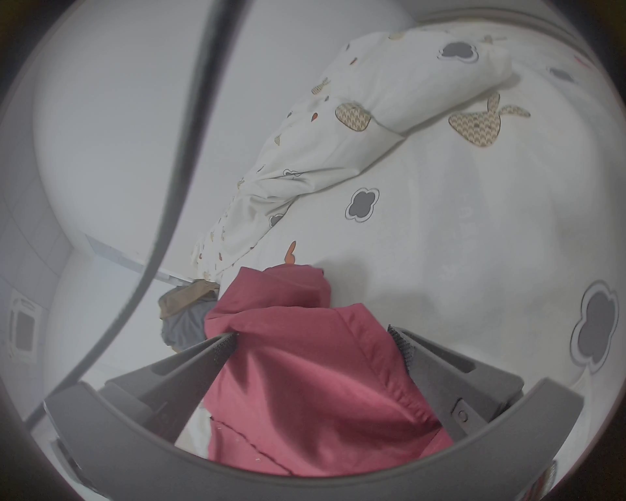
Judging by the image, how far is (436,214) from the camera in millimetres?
112

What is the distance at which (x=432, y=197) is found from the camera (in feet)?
0.389

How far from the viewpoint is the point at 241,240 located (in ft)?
1.608

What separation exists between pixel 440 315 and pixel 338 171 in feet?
0.640

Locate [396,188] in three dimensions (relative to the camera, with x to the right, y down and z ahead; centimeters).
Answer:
(8.4, -6.2, 15.1)

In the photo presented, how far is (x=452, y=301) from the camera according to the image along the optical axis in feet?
0.278

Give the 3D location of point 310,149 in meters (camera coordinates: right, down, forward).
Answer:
(-0.003, -0.143, 0.220)

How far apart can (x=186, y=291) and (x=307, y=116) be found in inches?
30.07

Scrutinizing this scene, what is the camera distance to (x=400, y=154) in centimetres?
15.8

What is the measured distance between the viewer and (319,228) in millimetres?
233

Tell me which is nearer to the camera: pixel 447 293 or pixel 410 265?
pixel 447 293

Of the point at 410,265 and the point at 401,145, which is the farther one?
the point at 401,145

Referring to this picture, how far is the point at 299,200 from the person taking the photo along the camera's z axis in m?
0.320

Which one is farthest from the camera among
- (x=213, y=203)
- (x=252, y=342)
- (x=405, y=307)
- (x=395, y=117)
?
(x=213, y=203)

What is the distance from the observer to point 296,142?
0.252 meters

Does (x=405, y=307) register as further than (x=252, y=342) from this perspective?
Yes

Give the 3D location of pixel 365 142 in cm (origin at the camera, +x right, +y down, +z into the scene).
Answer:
(5.9, -11.8, 16.1)

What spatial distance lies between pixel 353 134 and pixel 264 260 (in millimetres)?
286

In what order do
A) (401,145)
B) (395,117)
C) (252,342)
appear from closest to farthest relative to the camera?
1. (252,342)
2. (395,117)
3. (401,145)

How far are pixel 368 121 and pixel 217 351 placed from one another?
0.227 metres

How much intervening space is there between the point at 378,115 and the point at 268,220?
305 mm

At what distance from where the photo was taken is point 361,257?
0.160 m

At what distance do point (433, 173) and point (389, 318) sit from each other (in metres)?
0.130
